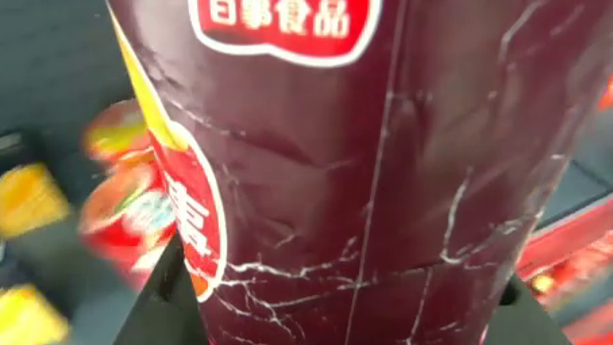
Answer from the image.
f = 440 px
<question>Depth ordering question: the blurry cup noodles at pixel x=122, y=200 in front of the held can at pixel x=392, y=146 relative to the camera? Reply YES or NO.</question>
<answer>NO</answer>
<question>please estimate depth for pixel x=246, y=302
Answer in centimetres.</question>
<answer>Approx. 6 centimetres</answer>
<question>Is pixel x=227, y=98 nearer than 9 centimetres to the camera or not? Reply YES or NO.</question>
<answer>YES</answer>
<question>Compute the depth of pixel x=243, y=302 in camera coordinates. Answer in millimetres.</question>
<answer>Approx. 59 millimetres</answer>
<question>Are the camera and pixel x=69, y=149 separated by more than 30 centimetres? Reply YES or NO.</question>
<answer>YES</answer>
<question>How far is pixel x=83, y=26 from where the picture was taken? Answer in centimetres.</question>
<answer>Approx. 40 centimetres</answer>
